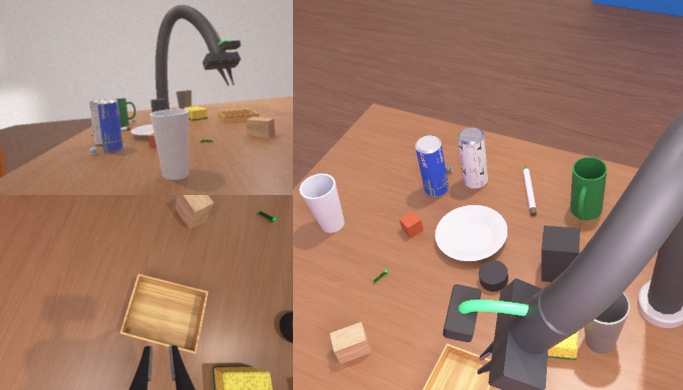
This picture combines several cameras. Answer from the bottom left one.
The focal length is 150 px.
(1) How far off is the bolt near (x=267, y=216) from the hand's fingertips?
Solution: 0.336 m
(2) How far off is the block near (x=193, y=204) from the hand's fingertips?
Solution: 0.243 m
